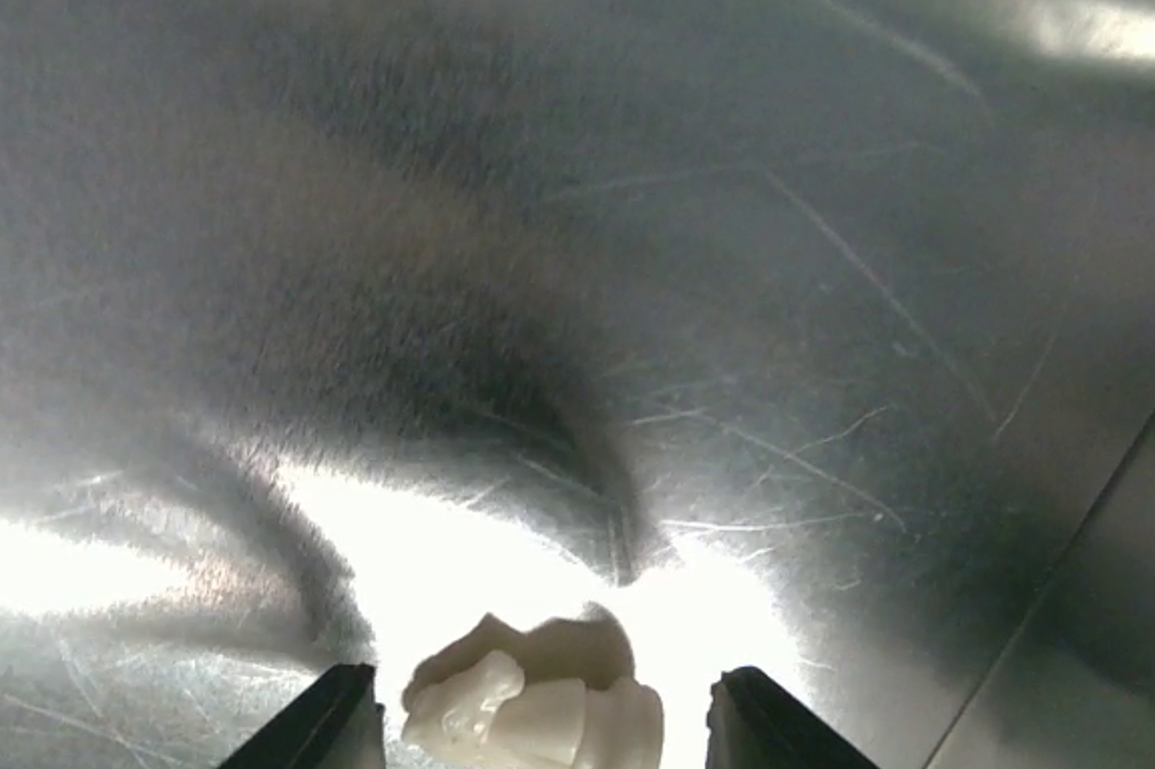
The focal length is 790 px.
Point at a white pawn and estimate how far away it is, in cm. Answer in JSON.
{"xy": [557, 729], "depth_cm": 9.6}
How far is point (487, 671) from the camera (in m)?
0.099
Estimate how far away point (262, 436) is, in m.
0.087
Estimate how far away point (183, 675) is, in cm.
9.7
